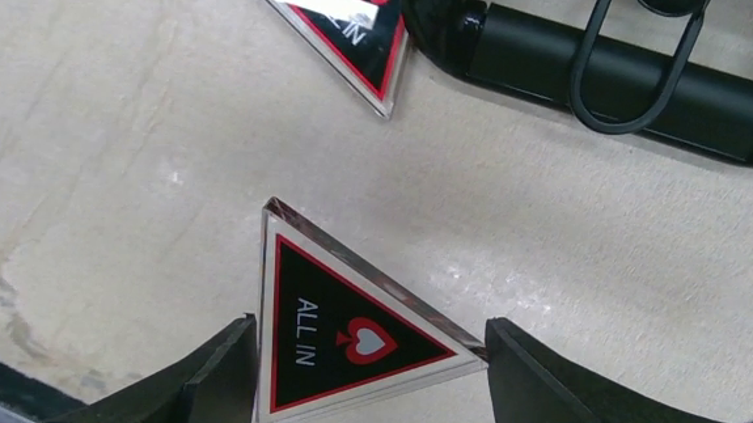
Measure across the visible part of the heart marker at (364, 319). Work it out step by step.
Real size: about 5.0 cm
Endpoints: (260, 316), (451, 322)
Size in pixels = sqrt((451 - 260)^2 + (322 - 316)^2) = 191 px
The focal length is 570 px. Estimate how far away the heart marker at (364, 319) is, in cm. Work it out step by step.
Depth = focal length * real size / size in pixels = 570 * 5.0 / 191 = 14.9 cm
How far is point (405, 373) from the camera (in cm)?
14.9
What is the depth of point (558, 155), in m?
0.193
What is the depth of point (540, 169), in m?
0.195
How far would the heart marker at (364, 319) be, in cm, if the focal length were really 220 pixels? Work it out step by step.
Depth = focal length * real size / size in pixels = 220 * 5.0 / 191 = 5.8 cm
